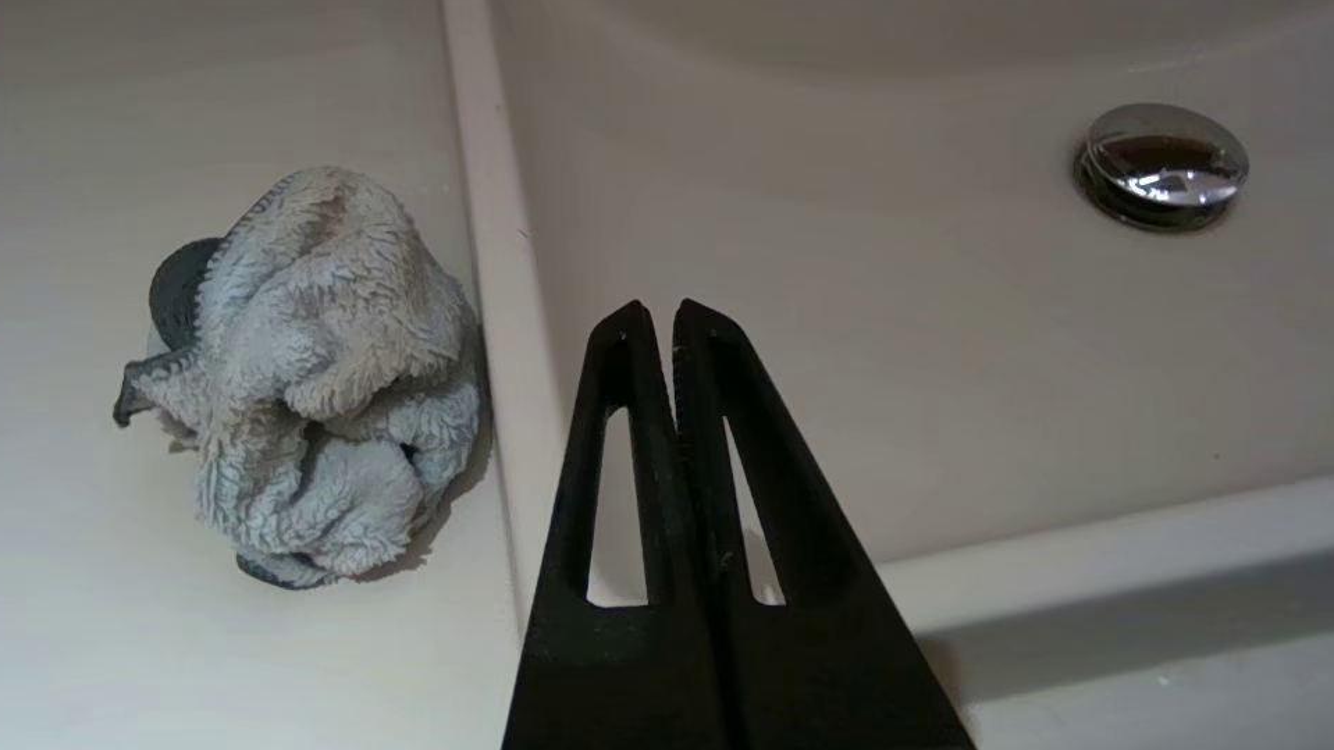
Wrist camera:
Left/right direction to push the sink basin near x=796, y=57 to the chrome drain plug near x=1160, y=164: right.
the depth move for the fluffy light grey towel near x=313, y=391 to reach the chrome drain plug near x=1160, y=164, relative to the camera, is farther
The horizontal direction the chrome drain plug near x=1160, y=164 must move in the image to reach the fluffy light grey towel near x=313, y=391 is left.
depth from camera, the sink basin near x=796, y=57 vs the fluffy light grey towel near x=313, y=391: farther
